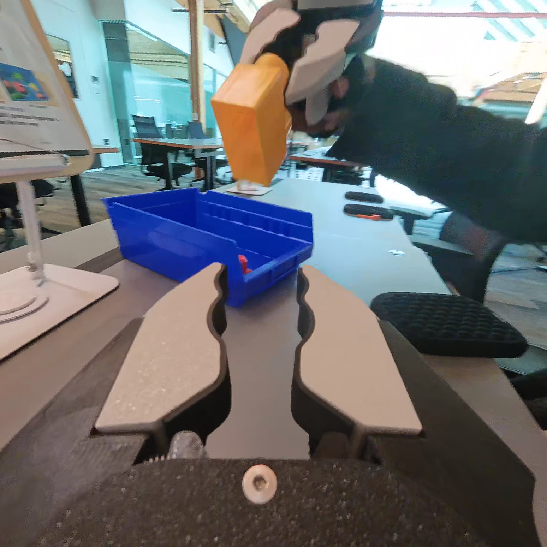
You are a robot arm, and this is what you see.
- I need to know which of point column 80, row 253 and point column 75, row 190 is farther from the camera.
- point column 75, row 190
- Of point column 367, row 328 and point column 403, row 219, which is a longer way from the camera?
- point column 403, row 219
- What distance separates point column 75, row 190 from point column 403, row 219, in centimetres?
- 232.1cm
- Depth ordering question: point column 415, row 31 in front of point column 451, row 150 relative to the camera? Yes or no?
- no
